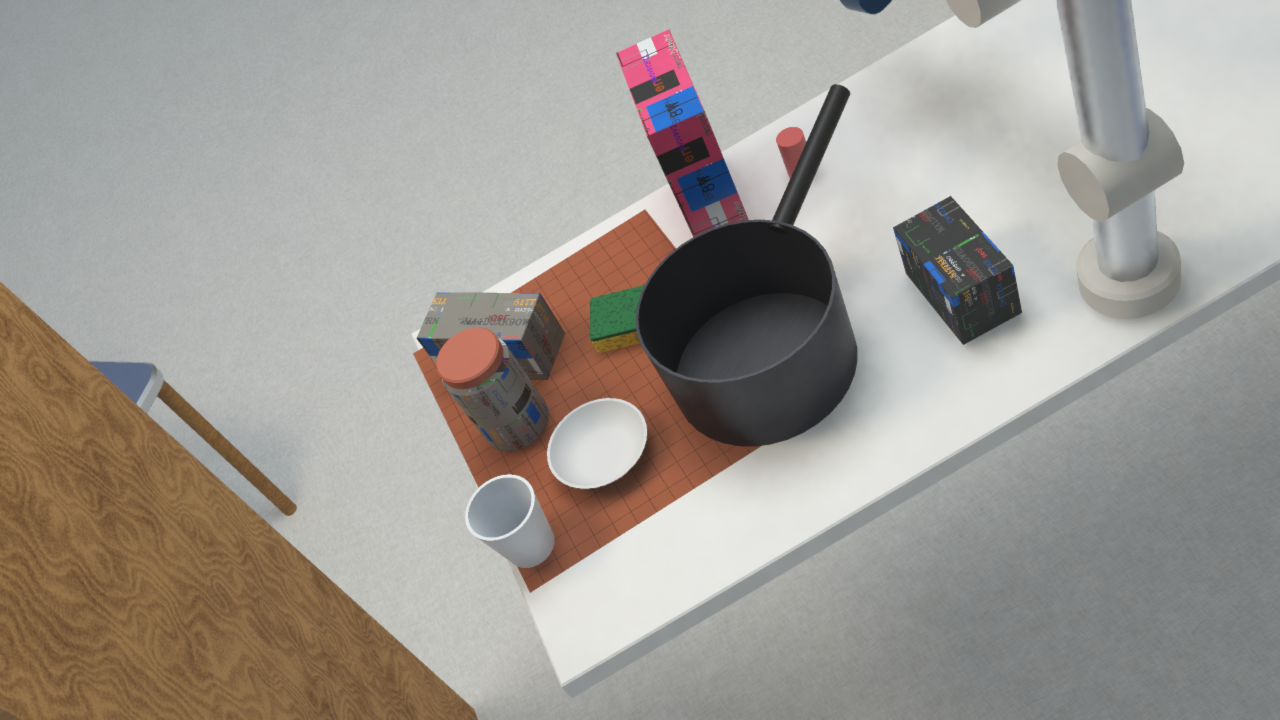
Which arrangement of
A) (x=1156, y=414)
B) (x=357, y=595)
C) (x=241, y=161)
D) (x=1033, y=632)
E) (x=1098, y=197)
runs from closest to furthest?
1. (x=1098, y=197)
2. (x=1033, y=632)
3. (x=1156, y=414)
4. (x=357, y=595)
5. (x=241, y=161)

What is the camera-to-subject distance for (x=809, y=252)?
4.208 feet

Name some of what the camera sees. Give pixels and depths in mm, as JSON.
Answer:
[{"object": "jar", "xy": [492, 389], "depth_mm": 1290}]

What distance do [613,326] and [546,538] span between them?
257 mm

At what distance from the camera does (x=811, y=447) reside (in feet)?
4.097

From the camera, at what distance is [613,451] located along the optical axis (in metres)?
1.323

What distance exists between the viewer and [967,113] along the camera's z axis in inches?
56.87

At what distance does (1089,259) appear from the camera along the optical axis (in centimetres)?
122.7

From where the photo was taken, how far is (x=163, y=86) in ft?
12.127

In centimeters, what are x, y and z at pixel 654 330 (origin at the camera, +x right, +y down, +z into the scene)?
(1.5, -3.0, 130.8)

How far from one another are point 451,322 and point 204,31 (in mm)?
2785

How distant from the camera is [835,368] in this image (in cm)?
123.6

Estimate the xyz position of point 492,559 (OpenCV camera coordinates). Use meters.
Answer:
(-0.263, 0.355, 2.295)

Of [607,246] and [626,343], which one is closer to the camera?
[626,343]

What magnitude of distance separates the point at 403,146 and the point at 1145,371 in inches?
71.75

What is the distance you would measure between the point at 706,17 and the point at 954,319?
1951 mm

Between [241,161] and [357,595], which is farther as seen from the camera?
[241,161]

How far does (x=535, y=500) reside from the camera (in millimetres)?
1230
